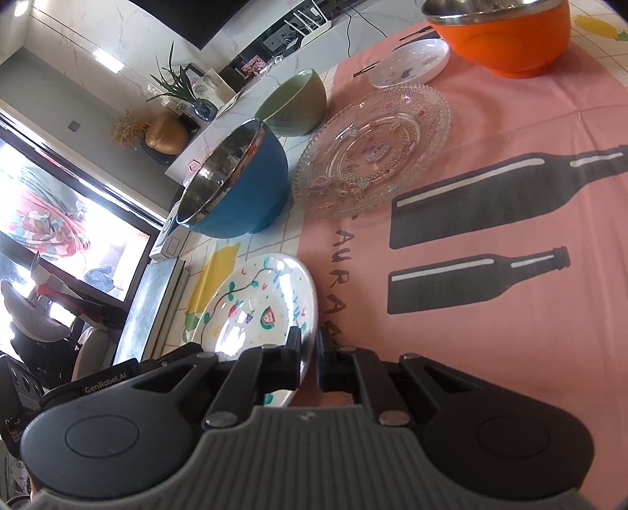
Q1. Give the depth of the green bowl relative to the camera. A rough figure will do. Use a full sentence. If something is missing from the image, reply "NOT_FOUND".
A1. Judging by eye, the green bowl is 27 centimeters from the camera.

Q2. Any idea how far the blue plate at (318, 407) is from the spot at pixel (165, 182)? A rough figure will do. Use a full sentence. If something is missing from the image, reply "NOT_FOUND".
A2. NOT_FOUND

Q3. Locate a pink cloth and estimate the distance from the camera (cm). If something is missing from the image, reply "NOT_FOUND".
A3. (490, 353), 11 centimeters

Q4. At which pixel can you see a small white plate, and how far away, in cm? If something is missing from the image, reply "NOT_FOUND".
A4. (412, 63), 25 centimeters

